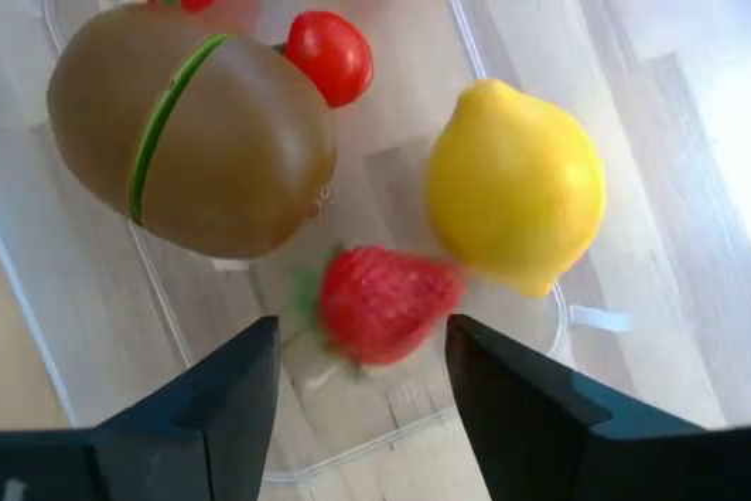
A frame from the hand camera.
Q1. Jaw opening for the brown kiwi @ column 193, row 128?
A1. About 6.3 cm, judging by the image.

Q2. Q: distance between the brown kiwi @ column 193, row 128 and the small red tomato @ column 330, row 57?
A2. About 4.6 cm, straight-line.

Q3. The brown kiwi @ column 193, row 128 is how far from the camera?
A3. Approximately 9.3 cm.

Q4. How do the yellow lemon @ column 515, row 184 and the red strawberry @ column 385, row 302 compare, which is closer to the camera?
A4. Closer: the yellow lemon

